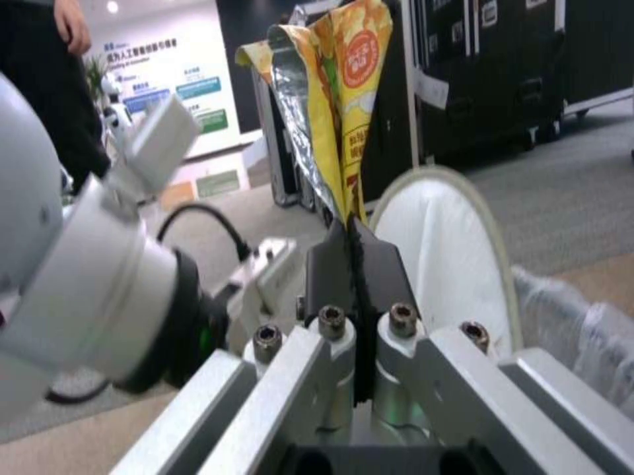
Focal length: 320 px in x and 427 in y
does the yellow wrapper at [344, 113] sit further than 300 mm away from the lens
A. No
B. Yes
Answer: A
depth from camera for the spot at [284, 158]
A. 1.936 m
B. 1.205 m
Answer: A
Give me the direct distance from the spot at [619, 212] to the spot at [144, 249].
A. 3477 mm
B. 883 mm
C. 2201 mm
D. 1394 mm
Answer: D
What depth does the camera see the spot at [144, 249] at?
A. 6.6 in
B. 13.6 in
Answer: A
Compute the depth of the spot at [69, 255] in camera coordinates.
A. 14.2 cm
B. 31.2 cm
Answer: A
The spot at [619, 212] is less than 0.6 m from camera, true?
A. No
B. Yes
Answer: A
